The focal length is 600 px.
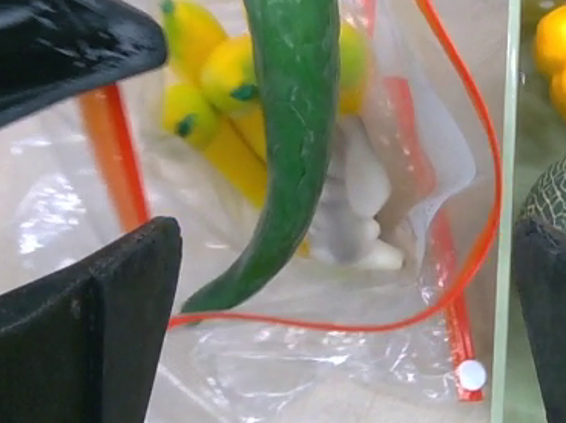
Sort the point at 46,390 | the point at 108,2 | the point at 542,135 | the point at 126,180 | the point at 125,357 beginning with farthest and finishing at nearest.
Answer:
the point at 542,135 > the point at 126,180 > the point at 108,2 > the point at 125,357 > the point at 46,390

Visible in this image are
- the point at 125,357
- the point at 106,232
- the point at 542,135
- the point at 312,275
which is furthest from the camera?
the point at 106,232

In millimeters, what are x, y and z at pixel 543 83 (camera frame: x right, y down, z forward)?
(159, -78, 349)

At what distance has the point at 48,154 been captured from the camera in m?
0.457

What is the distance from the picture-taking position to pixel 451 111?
370 millimetres

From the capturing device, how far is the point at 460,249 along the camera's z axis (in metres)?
0.361

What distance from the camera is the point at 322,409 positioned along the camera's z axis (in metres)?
0.380

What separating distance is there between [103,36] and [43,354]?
9.6 cm

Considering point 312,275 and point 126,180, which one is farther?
point 312,275

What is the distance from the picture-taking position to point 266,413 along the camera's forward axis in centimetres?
39.0

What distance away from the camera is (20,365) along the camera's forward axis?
0.084 metres

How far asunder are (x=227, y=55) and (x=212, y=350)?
23.2 cm

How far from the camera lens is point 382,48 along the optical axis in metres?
0.387

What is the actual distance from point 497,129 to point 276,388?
214mm

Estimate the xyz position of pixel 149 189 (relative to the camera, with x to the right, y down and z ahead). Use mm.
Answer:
(-90, -16, 423)

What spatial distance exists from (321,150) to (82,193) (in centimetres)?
31.8

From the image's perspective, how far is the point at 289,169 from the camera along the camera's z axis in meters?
0.166

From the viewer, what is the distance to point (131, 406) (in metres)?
0.123

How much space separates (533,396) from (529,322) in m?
0.237

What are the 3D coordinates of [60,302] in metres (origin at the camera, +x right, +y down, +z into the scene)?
(-0.034, 0.014, 0.097)

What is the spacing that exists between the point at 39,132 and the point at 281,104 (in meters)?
0.356

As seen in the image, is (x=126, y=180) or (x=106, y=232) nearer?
(x=126, y=180)
